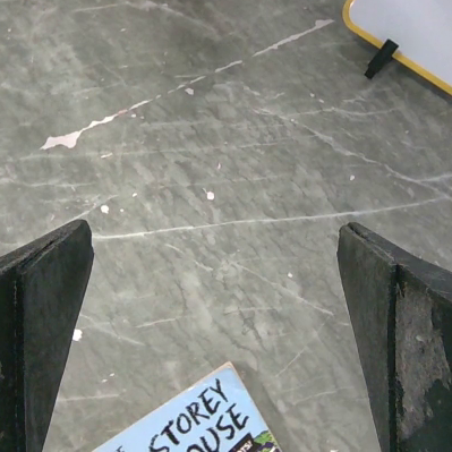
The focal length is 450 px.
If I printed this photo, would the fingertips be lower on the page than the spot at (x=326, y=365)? No.
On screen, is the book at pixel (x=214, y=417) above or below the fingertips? The book at pixel (x=214, y=417) appears below the fingertips in the shot.
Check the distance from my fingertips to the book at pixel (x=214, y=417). The book at pixel (x=214, y=417) is 8.9 inches away.
